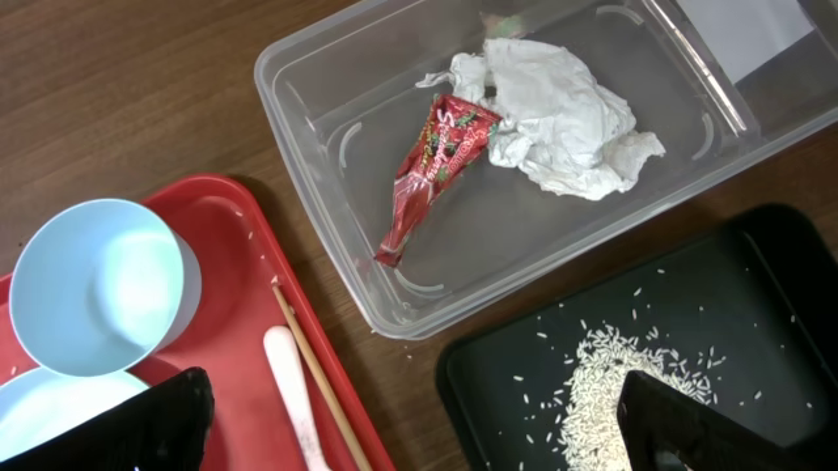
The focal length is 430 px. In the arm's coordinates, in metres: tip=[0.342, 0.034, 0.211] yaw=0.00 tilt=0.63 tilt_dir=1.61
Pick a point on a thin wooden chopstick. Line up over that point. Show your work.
Thin wooden chopstick: pixel (327, 391)
Going straight down, the gripper lands at: (423, 341)
Error right in the picture ≈ -0.067 m
Error up in the picture ≈ -0.035 m
Picture right, in the arm's axes = (cos(yaw), sin(yaw)) = (cos(0.00), sin(0.00)) = (1.000, 0.000)
Picture up, in the arm's axes = (-sin(yaw), cos(yaw)) = (0.000, 1.000)
Move = error right * picture right + error up * picture up = -0.067 * (1.000, 0.000) + (-0.035) * (0.000, 1.000) = (-0.067, -0.035) m
Goal = tip + move = (0.342, 0.034) + (-0.067, -0.035) = (0.275, -0.001) m
Length of the move = sqrt((-0.067)^2 + (-0.035)^2) = 0.076 m
Lined up to begin with (within 0.02 m)? 0.076 >= 0.02, so no
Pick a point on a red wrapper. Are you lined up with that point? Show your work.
Red wrapper: pixel (461, 124)
Going straight down, the gripper lands at: (423, 341)
Error right in the picture ≈ 0.028 m
Error up in the picture ≈ 0.157 m
Picture right, in the arm's axes = (cos(yaw), sin(yaw)) = (cos(0.00), sin(0.00)) = (1.000, 0.000)
Picture up, in the arm's axes = (-sin(yaw), cos(yaw)) = (0.000, 1.000)
Move = error right * picture right + error up * picture up = 0.028 * (1.000, 0.000) + 0.157 * (0.000, 1.000) = (0.028, 0.157) m
Goal = tip + move = (0.342, 0.034) + (0.028, 0.157) = (0.370, 0.191) m
Length of the move = sqrt(0.028^2 + 0.157^2) = 0.159 m
Lined up (within 0.02 m)? 0.159 >= 0.02, so no
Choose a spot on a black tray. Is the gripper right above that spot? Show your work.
Black tray: pixel (752, 276)
Going straight down, the gripper lands at: (423, 341)
Error right in the picture ≈ 0.241 m
Error up in the picture ≈ 0.049 m
Picture right, in the arm's axes = (cos(yaw), sin(yaw)) = (cos(0.00), sin(0.00)) = (1.000, 0.000)
Picture up, in the arm's axes = (-sin(yaw), cos(yaw)) = (0.000, 1.000)
Move = error right * picture right + error up * picture up = 0.241 * (1.000, 0.000) + 0.049 * (0.000, 1.000) = (0.241, 0.049) m
Goal = tip + move = (0.342, 0.034) + (0.241, 0.049) = (0.583, 0.083) m
Length of the move = sqrt(0.241^2 + 0.049^2) = 0.246 m
Lined up (within 0.02 m)? 0.246 >= 0.02, so no
